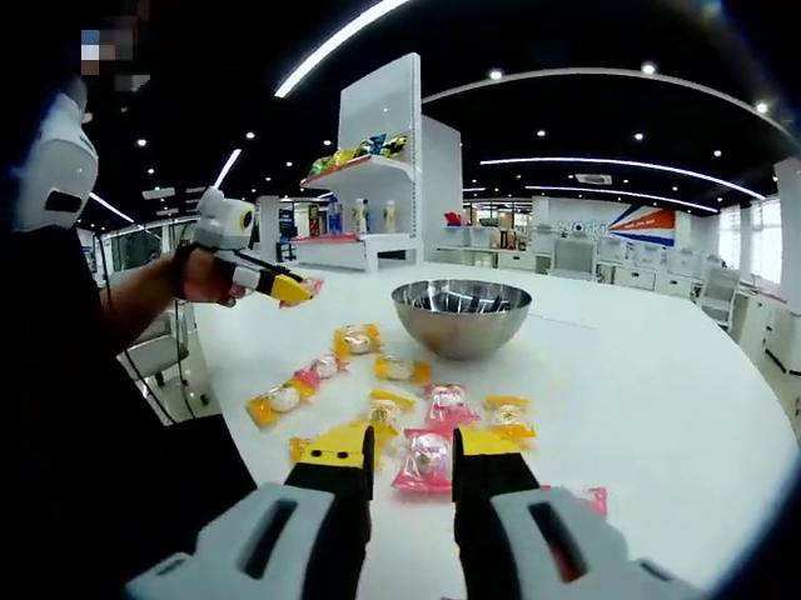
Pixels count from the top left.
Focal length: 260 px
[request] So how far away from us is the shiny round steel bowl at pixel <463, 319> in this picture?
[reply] 11 in
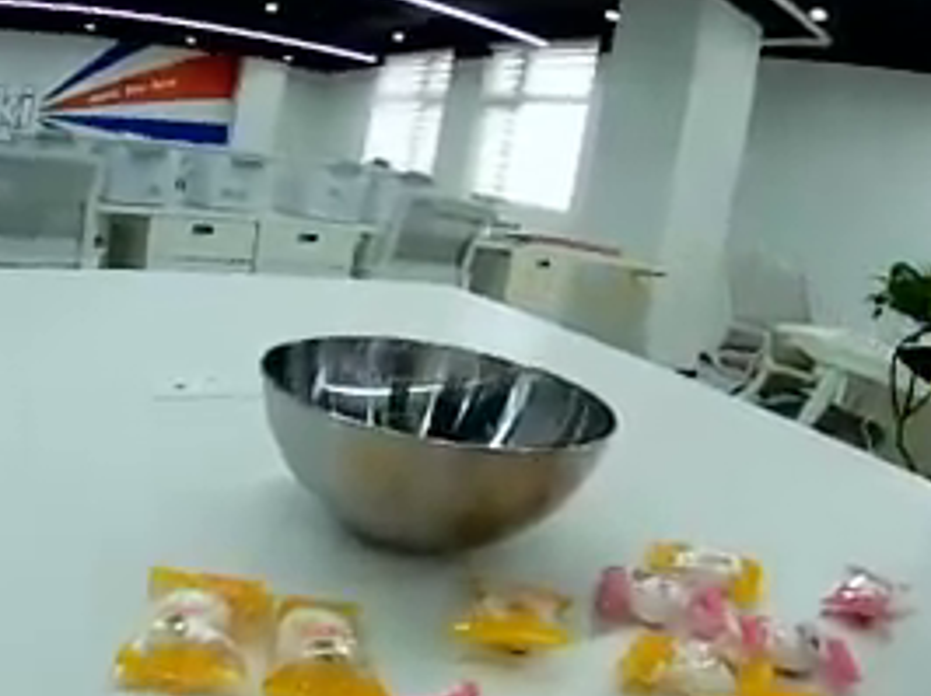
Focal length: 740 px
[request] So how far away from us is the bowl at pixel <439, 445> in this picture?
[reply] 13 in
